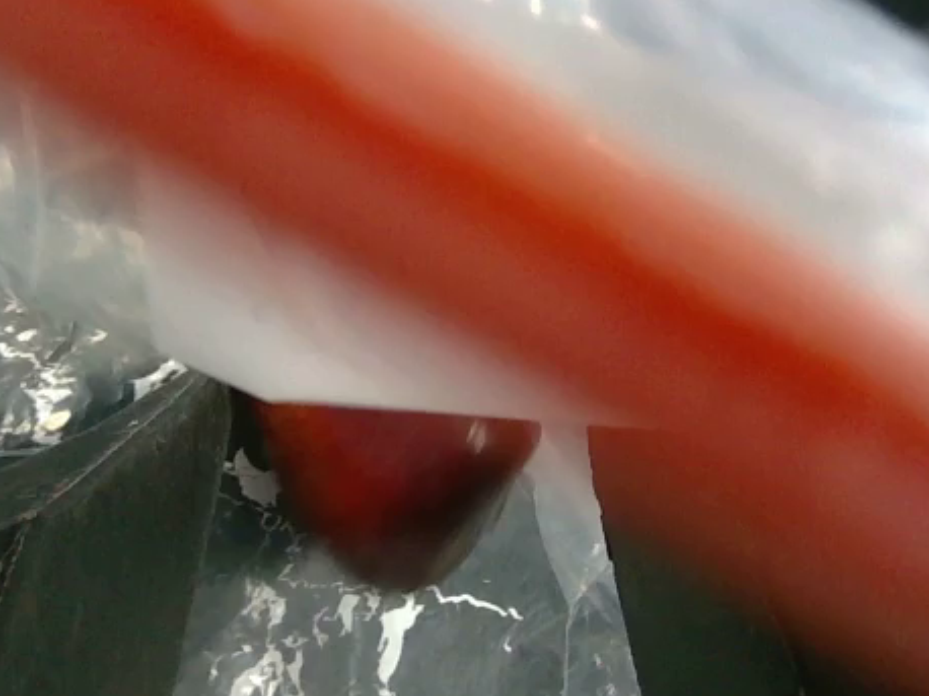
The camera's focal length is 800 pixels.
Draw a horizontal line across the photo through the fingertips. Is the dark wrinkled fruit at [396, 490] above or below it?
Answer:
below
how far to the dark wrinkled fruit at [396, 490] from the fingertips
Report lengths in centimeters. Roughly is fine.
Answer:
2
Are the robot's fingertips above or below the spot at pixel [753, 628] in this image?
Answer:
above
